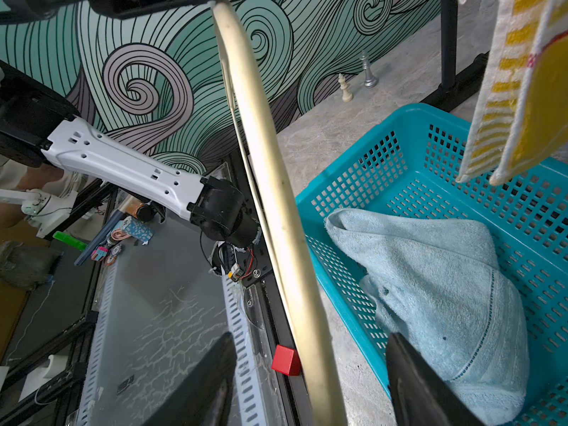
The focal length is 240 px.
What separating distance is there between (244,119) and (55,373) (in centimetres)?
81.4

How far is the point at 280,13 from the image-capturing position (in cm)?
53.3

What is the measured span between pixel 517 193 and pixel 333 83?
53.8 cm

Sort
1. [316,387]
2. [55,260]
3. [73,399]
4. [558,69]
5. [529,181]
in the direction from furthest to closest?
[55,260] > [73,399] > [529,181] > [558,69] > [316,387]

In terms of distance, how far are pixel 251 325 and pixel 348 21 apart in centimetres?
68.0

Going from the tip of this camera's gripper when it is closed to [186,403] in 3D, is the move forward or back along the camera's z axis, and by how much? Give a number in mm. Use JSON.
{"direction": "back", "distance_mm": 26}

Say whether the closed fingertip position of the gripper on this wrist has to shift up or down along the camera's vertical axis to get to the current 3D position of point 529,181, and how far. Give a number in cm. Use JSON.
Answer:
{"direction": "up", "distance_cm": 8.2}

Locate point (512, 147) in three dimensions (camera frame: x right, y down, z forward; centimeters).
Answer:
(14.9, -4.0, 14.2)

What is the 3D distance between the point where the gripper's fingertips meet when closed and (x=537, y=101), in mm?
176

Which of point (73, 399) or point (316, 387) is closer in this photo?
point (316, 387)

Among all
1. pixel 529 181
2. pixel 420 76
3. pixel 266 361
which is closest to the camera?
pixel 529 181

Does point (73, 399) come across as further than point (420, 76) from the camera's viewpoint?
Yes

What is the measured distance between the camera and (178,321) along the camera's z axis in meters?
0.506

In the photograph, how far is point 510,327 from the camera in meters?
0.225

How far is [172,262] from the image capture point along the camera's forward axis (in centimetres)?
60.6

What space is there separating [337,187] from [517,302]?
25.4 cm

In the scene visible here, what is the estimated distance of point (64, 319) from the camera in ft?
2.351

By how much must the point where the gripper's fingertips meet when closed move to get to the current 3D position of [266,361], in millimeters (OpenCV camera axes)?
(-35, 164, 280)

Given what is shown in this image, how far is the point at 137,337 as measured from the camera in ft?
1.778

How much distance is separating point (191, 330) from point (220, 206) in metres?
0.246

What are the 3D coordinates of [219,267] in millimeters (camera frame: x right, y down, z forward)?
(-132, 107, 520)

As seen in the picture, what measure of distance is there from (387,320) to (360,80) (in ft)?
1.787

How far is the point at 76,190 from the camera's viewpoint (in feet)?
3.214

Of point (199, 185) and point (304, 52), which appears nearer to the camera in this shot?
point (199, 185)

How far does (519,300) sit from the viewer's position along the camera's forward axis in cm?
24.1

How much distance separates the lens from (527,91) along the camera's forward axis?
119 mm

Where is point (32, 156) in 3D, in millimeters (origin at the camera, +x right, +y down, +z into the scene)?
(-323, -69, 344)
